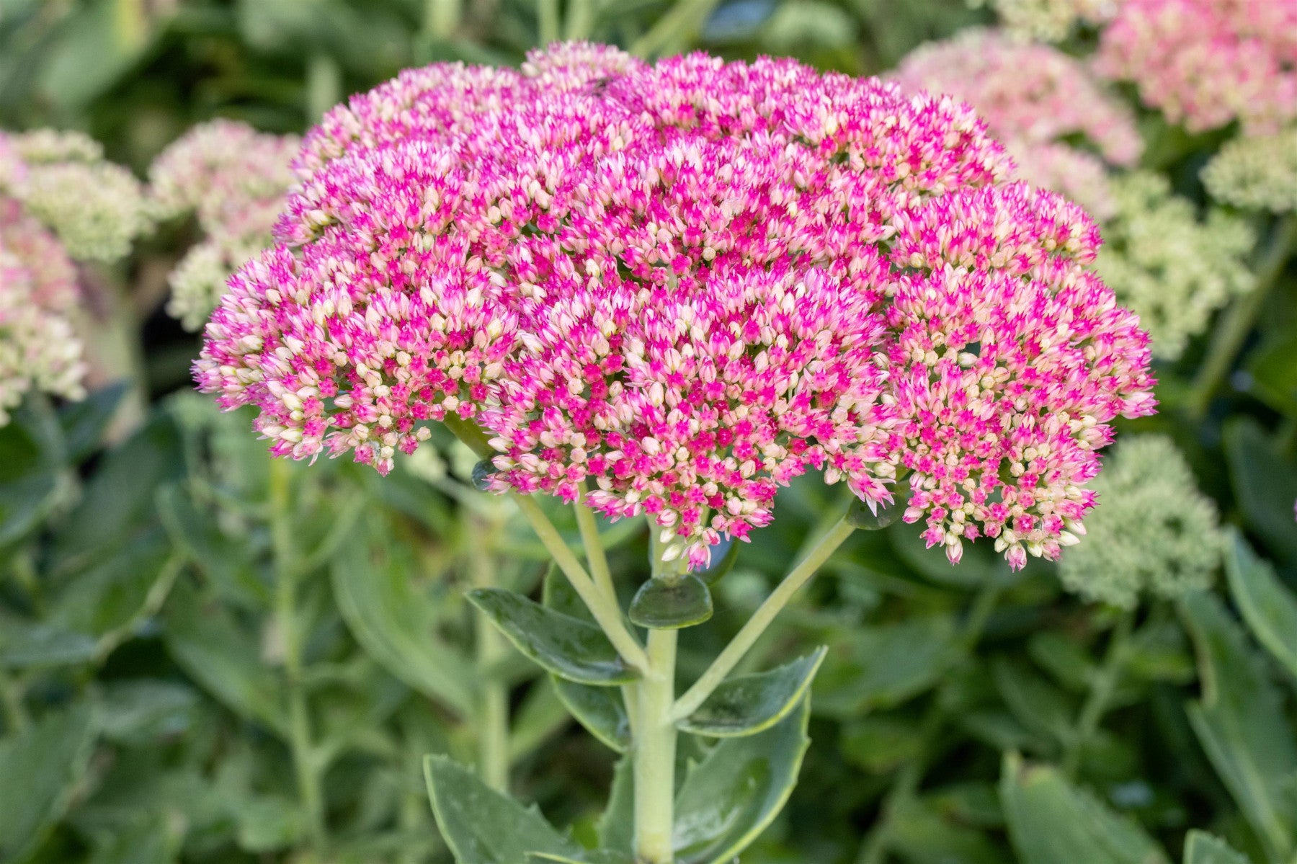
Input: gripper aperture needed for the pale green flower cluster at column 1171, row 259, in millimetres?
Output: 39
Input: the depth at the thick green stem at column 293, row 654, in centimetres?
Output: 42.5
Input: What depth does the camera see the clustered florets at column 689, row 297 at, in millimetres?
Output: 282
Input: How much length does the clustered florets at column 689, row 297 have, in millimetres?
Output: 138
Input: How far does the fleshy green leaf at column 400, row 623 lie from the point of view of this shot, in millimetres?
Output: 415
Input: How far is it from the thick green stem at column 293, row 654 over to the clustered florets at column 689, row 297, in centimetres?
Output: 18.1
